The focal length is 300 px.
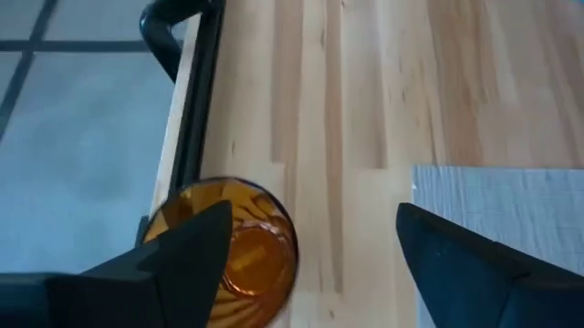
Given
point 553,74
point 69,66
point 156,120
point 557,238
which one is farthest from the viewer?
point 69,66

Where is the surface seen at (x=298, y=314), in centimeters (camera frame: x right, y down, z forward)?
(0.4, 12.7, 25.2)

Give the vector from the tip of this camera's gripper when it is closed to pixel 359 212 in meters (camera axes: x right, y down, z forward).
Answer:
(0.050, 0.024, 0.166)

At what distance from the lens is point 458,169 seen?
11.12 inches

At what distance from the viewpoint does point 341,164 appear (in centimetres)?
29.2

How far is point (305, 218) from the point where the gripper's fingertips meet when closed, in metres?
0.170

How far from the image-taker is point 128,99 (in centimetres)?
139.8

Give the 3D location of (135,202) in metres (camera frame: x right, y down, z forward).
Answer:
(-0.664, 0.151, 1.231)

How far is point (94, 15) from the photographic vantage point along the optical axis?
1590mm

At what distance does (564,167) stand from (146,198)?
51.35 inches

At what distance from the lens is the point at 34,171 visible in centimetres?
130.8

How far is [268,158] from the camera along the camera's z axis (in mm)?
299

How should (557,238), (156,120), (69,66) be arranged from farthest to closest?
1. (69,66)
2. (156,120)
3. (557,238)

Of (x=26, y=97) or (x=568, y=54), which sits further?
(x=26, y=97)

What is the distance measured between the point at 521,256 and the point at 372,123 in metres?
0.247

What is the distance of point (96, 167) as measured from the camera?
1.296 metres

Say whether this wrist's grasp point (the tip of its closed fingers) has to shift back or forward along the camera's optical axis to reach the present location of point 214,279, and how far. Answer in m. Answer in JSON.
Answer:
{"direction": "back", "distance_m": 0.022}

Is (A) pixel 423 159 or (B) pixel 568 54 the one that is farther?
(B) pixel 568 54

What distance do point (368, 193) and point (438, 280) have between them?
0.660ft

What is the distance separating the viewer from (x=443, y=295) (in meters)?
0.081

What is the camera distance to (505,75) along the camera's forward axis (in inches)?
12.31

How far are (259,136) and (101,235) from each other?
47.39 inches

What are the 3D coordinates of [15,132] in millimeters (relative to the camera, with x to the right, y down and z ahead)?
(-1315, -161, 1378)

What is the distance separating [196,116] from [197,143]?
30 millimetres

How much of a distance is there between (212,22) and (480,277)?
1.199 ft

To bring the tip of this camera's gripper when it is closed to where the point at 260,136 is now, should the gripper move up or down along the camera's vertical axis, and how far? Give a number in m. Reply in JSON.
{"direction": "up", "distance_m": 0.051}

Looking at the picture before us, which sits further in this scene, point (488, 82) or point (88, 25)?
point (88, 25)
